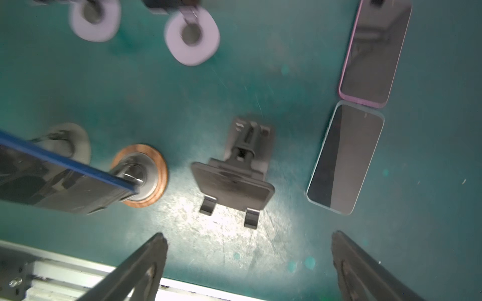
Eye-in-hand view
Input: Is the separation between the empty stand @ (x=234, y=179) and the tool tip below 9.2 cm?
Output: yes
